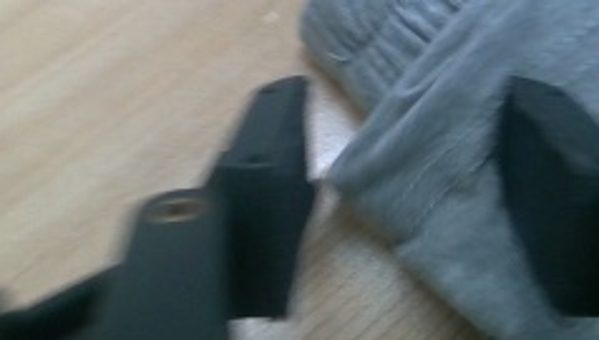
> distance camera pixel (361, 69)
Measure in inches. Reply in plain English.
The estimated depth of pixel (361, 69) from the camera is 4.9in.
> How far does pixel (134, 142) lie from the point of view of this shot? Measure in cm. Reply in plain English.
Pixel (134, 142) sits 14.0cm from the camera.
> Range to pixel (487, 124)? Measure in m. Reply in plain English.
The estimated depth of pixel (487, 124) from the camera is 0.112m.
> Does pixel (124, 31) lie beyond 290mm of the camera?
Nope.
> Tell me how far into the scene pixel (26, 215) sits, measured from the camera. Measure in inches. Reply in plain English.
Measured from the camera, pixel (26, 215) is 5.5in away.
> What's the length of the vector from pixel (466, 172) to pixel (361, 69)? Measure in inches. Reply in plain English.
Measured point to point, pixel (466, 172) and pixel (361, 69) are 1.4in apart.
